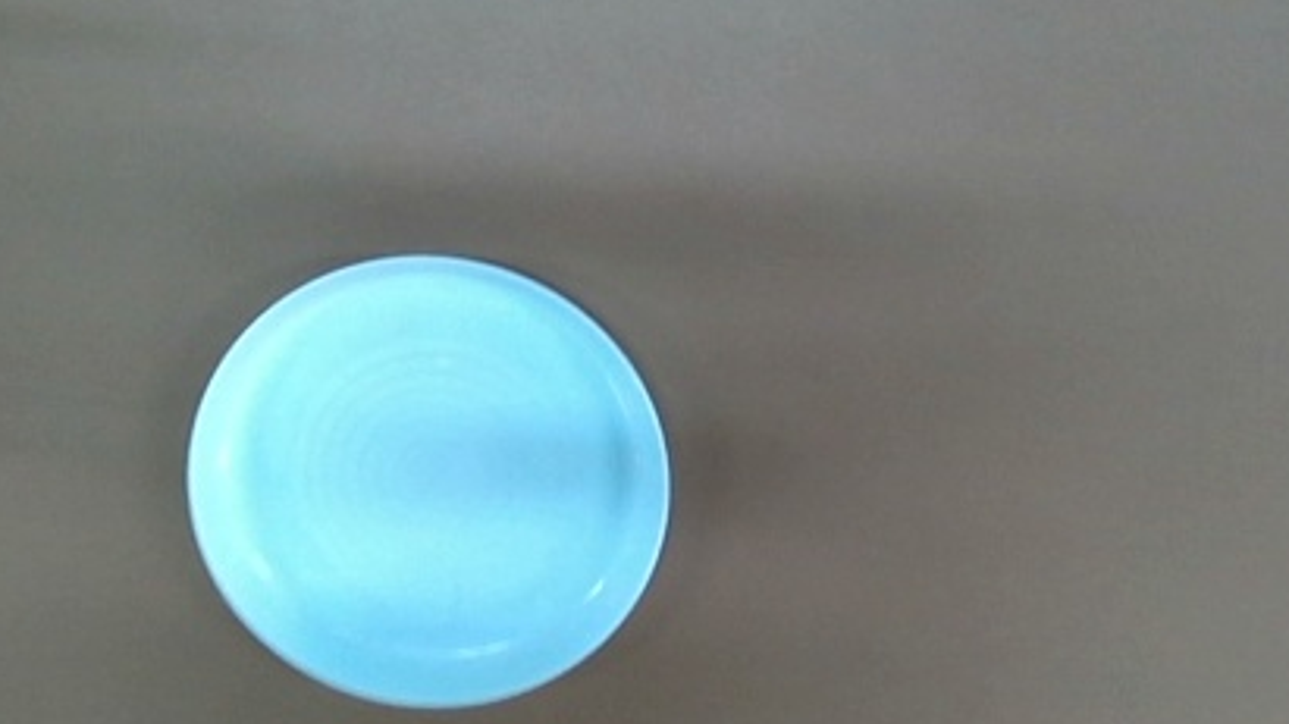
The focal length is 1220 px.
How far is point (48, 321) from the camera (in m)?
0.467
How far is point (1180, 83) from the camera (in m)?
0.450
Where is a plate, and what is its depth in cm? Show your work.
Position in the image: (428, 456)
Edge pixels: (189, 481), (666, 481)
Span in pixels = 666 - 189 = 477 px
True span ≈ 18.7 cm
Depth = focal length · true span / span in pixels = 1220 · 18.7 / 477 = 47.8 cm
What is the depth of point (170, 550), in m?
0.493
